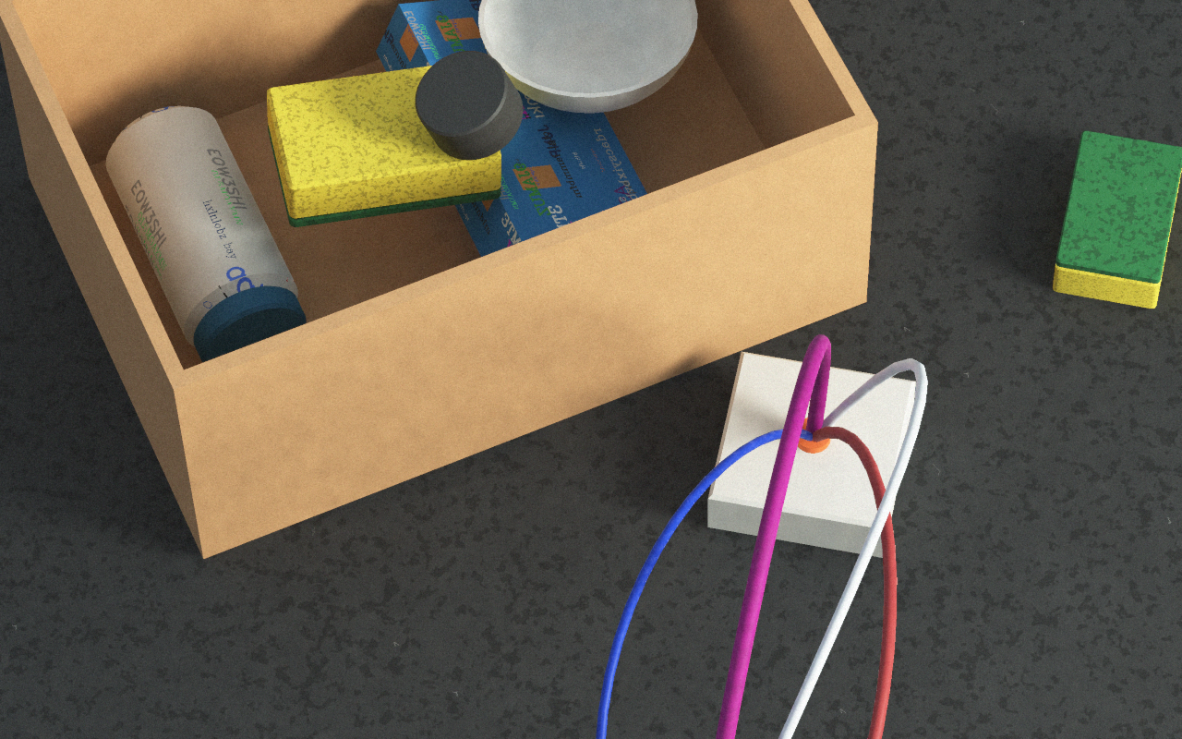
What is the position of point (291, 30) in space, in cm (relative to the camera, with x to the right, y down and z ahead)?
(-16.2, -18.3, 254.6)

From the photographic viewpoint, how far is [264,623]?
242.5 centimetres

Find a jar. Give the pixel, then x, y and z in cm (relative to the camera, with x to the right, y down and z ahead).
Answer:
[202, 231], at (-20.3, -7.2, 247.0)

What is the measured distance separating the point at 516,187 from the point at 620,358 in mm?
107

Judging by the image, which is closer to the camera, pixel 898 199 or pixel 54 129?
pixel 54 129

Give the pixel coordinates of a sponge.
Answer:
(366, 151)

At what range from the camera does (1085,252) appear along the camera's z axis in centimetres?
249.6

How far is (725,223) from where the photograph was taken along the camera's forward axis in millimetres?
2392

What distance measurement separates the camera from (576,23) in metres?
2.560

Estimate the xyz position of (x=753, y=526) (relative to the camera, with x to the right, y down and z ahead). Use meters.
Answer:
(0.084, 0.081, 2.437)

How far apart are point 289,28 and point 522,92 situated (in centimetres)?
13.8

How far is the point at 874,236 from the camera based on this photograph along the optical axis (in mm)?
2541

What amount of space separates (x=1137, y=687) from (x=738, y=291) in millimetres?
290

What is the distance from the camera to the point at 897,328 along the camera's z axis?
98.86 inches

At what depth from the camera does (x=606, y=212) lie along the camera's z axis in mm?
2349

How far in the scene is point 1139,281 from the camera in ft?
8.185

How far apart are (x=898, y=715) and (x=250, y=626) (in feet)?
1.099

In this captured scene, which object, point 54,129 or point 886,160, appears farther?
point 886,160
